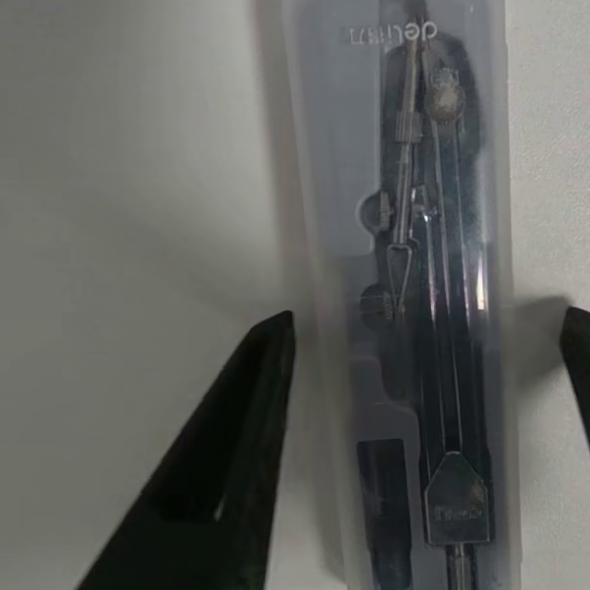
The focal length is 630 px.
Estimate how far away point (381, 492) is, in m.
0.129
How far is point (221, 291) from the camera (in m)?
0.133
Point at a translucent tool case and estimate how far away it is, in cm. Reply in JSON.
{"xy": [395, 51], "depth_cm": 11.0}
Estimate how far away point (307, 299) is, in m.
0.133
